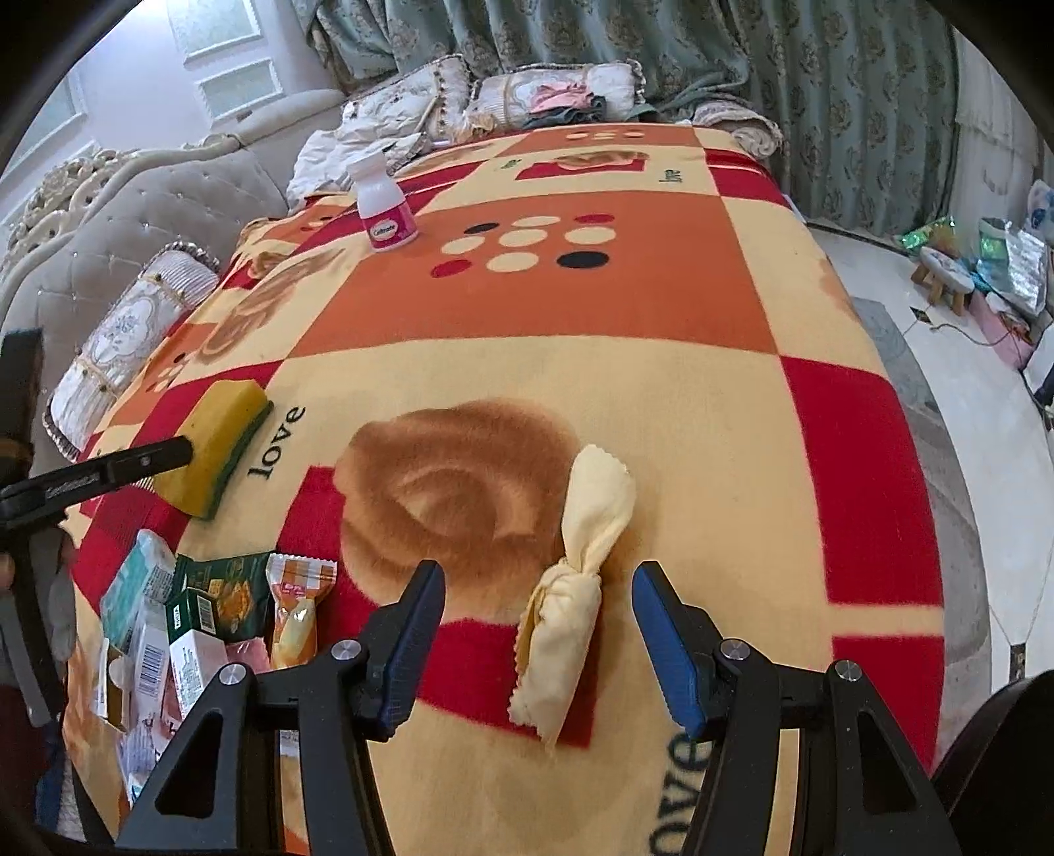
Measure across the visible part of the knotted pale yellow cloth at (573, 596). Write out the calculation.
Physical size ≈ 2.0 cm
Endpoints: (536, 585), (600, 605)
Size in the image = √((600 − 536)² + (605 − 585)²) = 67 px
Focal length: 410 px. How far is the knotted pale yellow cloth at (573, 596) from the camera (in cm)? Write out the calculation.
Distance = focal length × physical size ÷ size in the image = 410 × 2.0 ÷ 67 = 12.2 cm
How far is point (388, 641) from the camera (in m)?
0.080
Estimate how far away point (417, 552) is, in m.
0.154
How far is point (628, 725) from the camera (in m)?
0.104
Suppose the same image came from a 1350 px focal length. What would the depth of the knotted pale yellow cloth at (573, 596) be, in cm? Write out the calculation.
Distance = focal length × physical size ÷ size in the image = 1350 × 2.0 ÷ 67 = 40.3 cm
